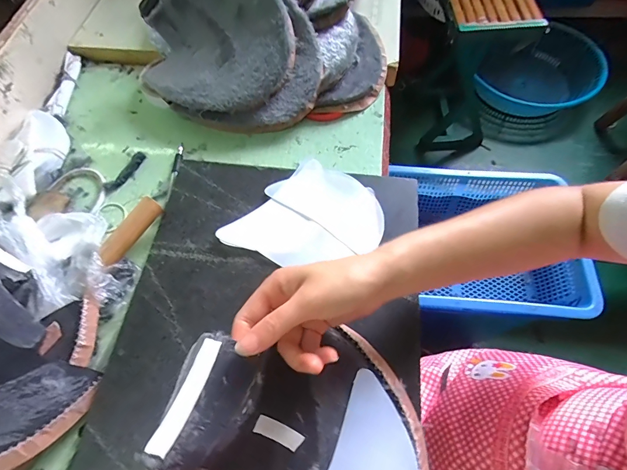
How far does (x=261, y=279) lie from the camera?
378mm

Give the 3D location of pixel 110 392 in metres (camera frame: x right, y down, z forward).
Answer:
(-0.190, 0.148, 0.330)

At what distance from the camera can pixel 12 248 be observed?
14.61 inches

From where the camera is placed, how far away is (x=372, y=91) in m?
0.512

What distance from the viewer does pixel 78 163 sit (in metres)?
0.482

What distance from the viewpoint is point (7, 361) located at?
0.304m

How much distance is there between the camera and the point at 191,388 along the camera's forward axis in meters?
0.245

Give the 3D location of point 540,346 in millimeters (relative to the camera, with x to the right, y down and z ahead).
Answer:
(690, 339, 1072)

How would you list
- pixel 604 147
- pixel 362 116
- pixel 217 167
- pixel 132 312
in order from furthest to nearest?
1. pixel 604 147
2. pixel 362 116
3. pixel 217 167
4. pixel 132 312

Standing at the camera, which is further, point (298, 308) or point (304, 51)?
point (304, 51)

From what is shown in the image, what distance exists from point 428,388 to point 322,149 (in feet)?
1.137

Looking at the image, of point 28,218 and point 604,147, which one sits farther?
point 604,147

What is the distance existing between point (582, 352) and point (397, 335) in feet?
3.472

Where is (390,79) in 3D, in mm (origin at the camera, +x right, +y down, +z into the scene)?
(116, -236, 535)

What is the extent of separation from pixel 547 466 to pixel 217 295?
34.2cm

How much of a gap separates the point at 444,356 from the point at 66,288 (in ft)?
1.552

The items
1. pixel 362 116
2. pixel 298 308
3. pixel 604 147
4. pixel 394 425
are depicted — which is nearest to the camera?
pixel 298 308

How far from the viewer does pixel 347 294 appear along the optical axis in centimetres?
25.7

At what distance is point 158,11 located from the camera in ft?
1.574

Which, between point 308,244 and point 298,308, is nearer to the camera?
point 298,308

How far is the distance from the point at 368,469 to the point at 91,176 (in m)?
0.474

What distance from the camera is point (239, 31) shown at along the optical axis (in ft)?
1.520

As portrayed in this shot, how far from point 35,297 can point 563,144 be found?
1670mm
